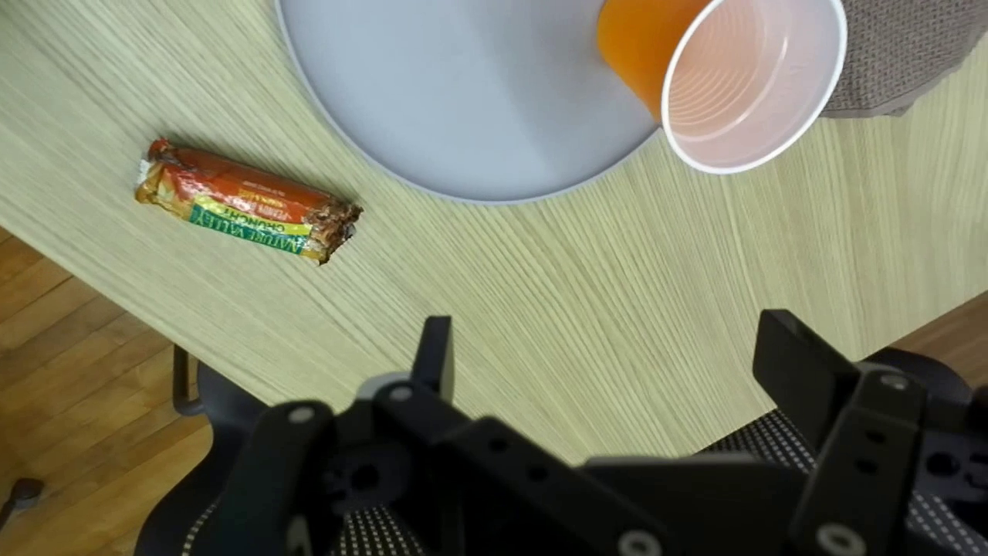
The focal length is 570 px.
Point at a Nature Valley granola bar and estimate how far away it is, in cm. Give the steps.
Location: (246, 201)
Endpoints: (235, 236), (257, 169)
Apparent size = √((257 − 235)² + (236 − 169)²) = 71 px
True size ≈ 4.3 cm
Distance = focal length × true size ÷ apparent size = 570 × 4.3 ÷ 71 = 34.5 cm
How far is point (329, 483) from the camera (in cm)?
11.2
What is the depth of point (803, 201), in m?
0.472
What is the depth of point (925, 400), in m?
0.114
